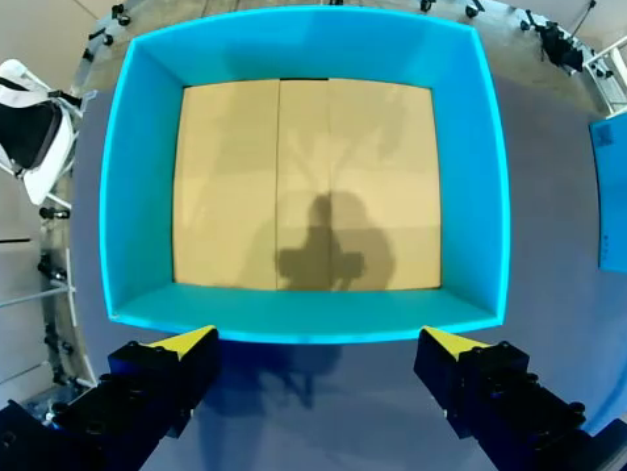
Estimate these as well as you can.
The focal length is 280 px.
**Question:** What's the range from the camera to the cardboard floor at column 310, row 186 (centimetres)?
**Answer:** 33.6 cm.

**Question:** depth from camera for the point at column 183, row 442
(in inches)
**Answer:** 14.2 in.

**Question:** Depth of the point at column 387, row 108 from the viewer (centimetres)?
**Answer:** 32.9 cm.

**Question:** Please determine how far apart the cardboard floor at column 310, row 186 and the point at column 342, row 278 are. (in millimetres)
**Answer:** 119 mm.

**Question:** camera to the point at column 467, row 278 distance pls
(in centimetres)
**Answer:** 26.8 cm.

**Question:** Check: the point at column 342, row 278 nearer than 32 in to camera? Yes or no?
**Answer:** Yes.

